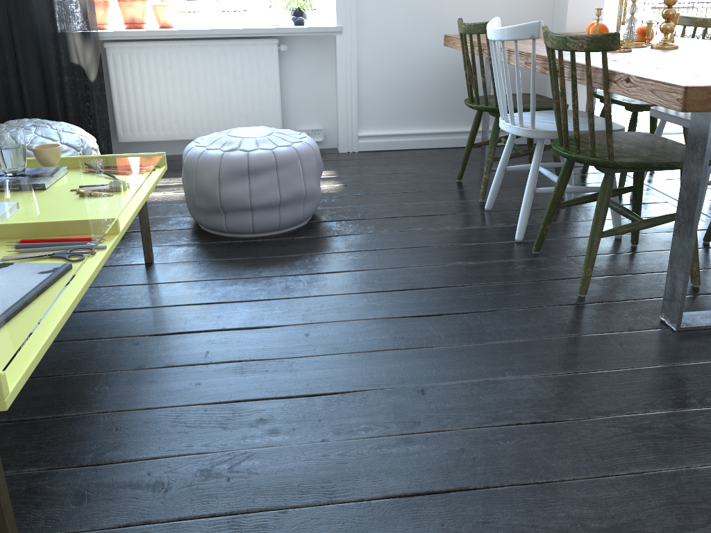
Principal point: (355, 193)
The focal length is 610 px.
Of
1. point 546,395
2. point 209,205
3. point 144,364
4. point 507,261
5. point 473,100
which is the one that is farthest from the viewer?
point 473,100

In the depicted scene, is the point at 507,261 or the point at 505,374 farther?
the point at 507,261

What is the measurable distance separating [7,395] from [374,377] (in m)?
0.87

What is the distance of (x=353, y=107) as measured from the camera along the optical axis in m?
3.77

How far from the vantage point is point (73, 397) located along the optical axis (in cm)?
150

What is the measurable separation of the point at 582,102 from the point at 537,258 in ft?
6.05

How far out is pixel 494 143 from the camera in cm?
283

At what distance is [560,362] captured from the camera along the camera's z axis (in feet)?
5.30

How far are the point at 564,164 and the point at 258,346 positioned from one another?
1226 millimetres

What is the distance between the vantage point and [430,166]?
350 cm

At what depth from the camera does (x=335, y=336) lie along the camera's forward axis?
1.76 m

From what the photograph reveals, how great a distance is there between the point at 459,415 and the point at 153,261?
1.34 metres

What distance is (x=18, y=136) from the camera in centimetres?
193

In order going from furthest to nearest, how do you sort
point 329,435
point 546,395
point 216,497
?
point 546,395, point 329,435, point 216,497

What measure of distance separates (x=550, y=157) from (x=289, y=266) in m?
2.05

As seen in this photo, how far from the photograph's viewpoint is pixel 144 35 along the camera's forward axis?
3.49 metres

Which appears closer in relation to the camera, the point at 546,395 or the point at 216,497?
the point at 216,497

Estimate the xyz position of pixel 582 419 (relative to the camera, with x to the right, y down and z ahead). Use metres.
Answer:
(0.52, 0.52, 1.40)

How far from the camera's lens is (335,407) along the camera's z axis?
145 centimetres

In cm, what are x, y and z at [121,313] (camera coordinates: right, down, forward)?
(-73, 37, 191)

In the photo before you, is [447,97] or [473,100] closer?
[473,100]

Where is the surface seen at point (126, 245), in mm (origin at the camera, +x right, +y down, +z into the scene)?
(-916, 206, 2441)

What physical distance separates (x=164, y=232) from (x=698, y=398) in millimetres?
1993
